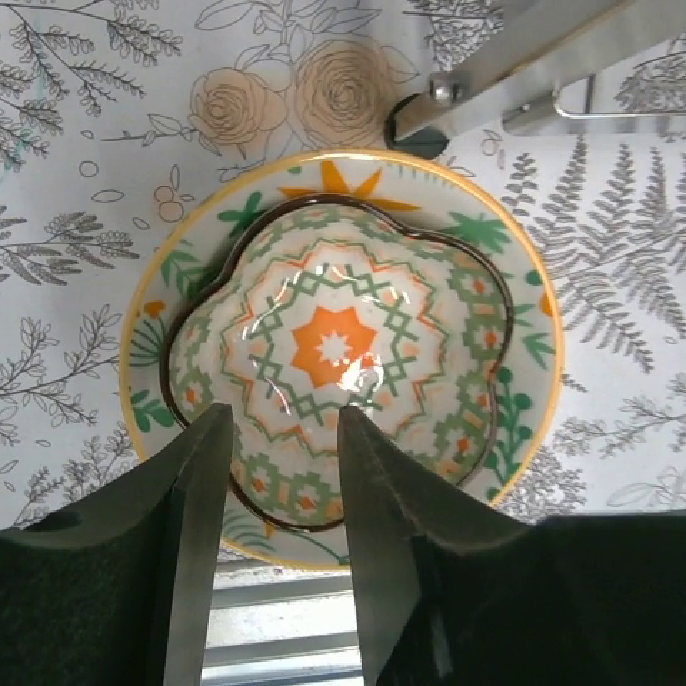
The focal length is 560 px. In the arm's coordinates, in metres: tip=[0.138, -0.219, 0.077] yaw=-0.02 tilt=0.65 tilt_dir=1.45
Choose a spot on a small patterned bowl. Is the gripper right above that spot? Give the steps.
Small patterned bowl: at (336, 306)
Where the gripper would land: (274, 382)
Error right in the picture ≈ 0.020 m
Error up in the picture ≈ 0.025 m
Picture right, in the arm's axes = (cos(yaw), sin(yaw)) = (cos(-0.02), sin(-0.02)) = (1.000, -0.020)
Picture up, in the arm's axes = (-sin(yaw), cos(yaw)) = (0.020, 1.000)
Move = error right * picture right + error up * picture up = 0.020 * (1.000, -0.020) + 0.025 * (0.020, 1.000) = (0.021, 0.025) m
Goal = tip + move = (0.138, -0.219) + (0.021, 0.025) = (0.159, -0.194) m
Distance to move = sqrt(0.021^2 + 0.025^2) = 0.033 m
Lined up (within 0.02 m)? 0.033 >= 0.02, so no
